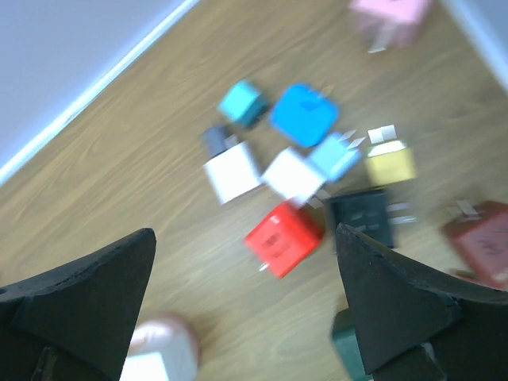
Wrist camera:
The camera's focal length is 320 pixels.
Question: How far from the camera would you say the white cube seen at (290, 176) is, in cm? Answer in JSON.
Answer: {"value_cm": 35.5}

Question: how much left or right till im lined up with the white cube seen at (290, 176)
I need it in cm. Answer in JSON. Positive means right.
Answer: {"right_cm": 4.5}

